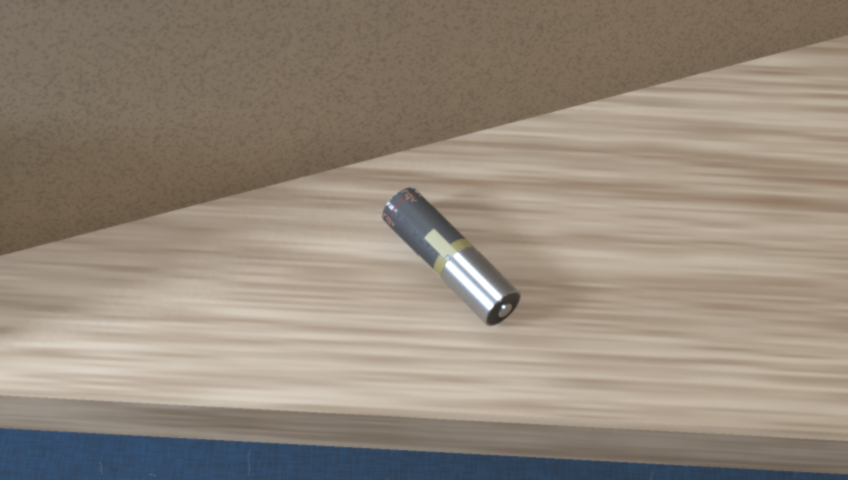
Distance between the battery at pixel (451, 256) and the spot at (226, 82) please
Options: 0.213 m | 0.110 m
0.110 m
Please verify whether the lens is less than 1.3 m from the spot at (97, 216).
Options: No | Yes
Yes
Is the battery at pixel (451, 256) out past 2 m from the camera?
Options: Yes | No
No
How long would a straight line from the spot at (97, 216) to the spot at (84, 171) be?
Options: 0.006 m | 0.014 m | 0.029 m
0.029 m
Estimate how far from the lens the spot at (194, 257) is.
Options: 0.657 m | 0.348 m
0.657 m
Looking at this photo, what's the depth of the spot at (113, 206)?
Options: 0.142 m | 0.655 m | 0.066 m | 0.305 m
0.655 m
